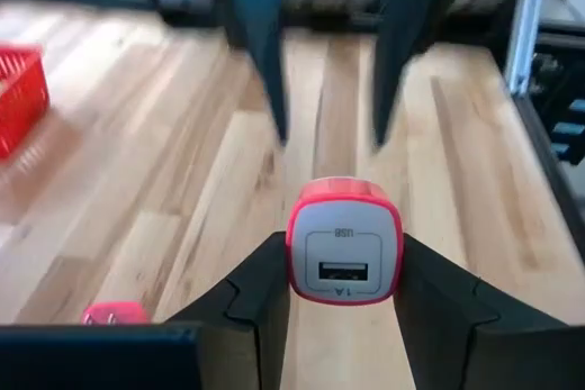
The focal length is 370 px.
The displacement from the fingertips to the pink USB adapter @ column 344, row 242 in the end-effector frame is 0.0 inches to the right, 0.5 inches up and 0.6 inches back.
